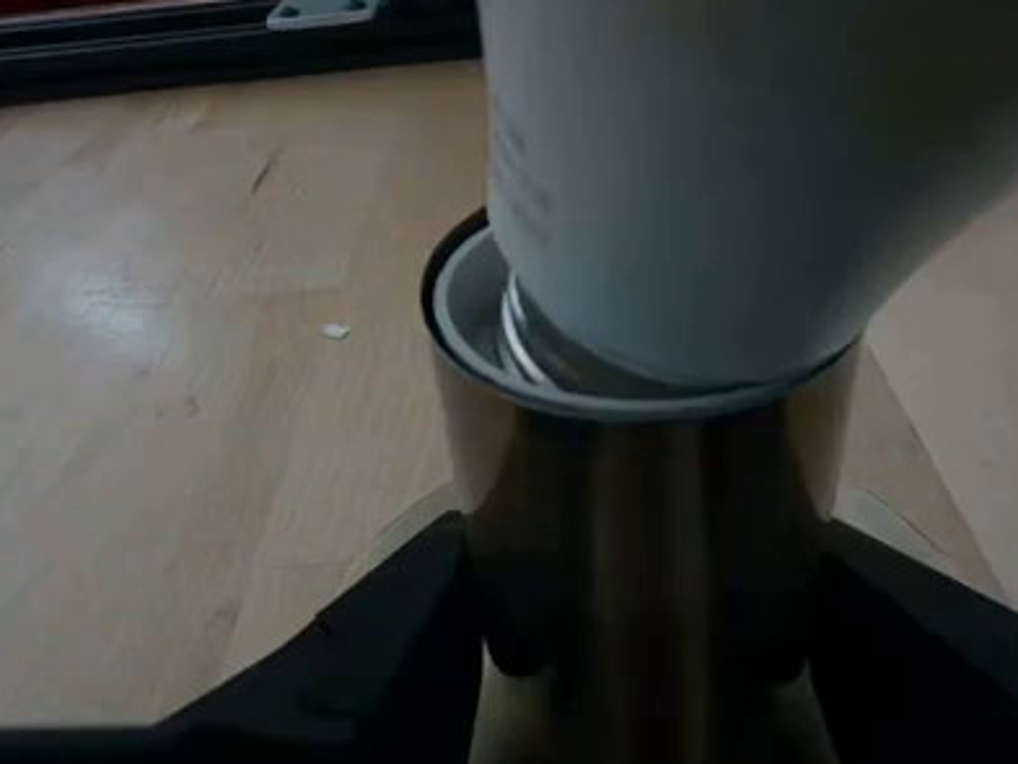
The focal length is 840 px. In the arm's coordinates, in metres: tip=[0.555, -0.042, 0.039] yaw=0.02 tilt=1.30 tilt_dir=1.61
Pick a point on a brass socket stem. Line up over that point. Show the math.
Brass socket stem: pixel (635, 578)
Where the gripper would land: (644, 700)
Offset right in the picture ~ -0.002 m
Offset up in the picture ~ -0.026 m, ignoring height (the point only appears above the landing spot because of the viewpoint)
Picture right, in the arm's axes = (cos(yaw), sin(yaw)) = (cos(0.02), sin(0.02)) = (1.000, 0.020)
Picture up, in the arm's axes = (-sin(yaw), cos(yaw)) = (-0.020, 1.000)
Move = offset right * picture right + offset up * picture up = -0.002 * (1.000, 0.020) + (-0.026) * (-0.020, 1.000) = (-0.001, -0.026) m
Goal = tip + move = (0.555, -0.042) + (-0.001, -0.026) = (0.554, -0.068) m
Distance to move = sqrt((-0.001)**2 + (-0.026)**2) = 0.026 m
Lined up already (within 0.02 m)? 0.026 >= 0.02, so no
